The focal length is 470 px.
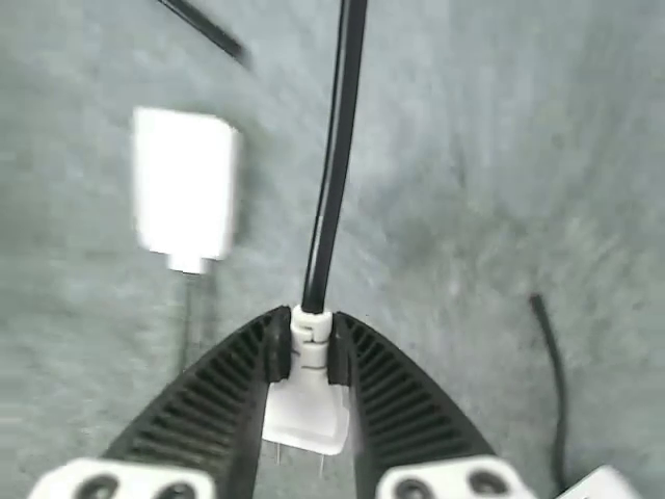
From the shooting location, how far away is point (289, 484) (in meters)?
0.22

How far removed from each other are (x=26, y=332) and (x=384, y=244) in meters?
0.15

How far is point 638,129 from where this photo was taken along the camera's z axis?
0.19 m

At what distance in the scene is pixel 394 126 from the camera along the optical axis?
0.18 metres

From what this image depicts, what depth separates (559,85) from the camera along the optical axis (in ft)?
0.61

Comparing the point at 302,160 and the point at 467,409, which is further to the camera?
the point at 467,409

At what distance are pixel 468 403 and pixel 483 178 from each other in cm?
10.5

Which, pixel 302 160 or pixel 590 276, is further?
pixel 590 276

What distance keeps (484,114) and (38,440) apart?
237mm

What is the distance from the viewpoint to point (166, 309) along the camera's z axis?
0.20 meters

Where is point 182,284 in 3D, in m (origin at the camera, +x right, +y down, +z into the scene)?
(-0.067, 0.014, 0.196)

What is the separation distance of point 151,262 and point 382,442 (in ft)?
0.46

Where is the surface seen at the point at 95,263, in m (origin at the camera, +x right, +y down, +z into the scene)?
(-0.100, 0.005, 0.191)

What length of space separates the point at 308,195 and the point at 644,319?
165mm

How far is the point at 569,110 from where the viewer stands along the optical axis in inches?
7.41

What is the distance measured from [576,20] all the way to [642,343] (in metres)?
0.15

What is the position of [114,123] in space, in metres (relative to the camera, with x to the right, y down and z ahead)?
(-0.086, -0.048, 0.177)

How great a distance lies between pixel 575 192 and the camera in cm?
19.8

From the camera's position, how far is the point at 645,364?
22.3 centimetres

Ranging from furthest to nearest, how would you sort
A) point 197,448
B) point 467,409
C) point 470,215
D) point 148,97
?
point 467,409
point 470,215
point 148,97
point 197,448

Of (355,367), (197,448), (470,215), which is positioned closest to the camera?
(197,448)

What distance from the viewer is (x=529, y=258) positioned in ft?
0.67

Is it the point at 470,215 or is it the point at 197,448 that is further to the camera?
the point at 470,215
